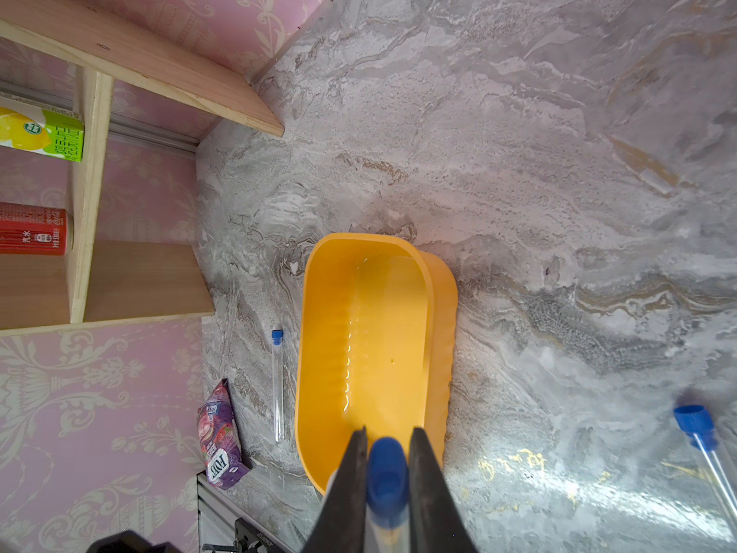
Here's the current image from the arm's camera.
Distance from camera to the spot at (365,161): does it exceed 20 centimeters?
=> yes
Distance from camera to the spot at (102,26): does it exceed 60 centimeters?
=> no
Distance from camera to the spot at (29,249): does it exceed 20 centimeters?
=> yes
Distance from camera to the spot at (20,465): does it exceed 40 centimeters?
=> yes
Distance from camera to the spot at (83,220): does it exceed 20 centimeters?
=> yes
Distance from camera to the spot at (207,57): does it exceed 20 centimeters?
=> yes
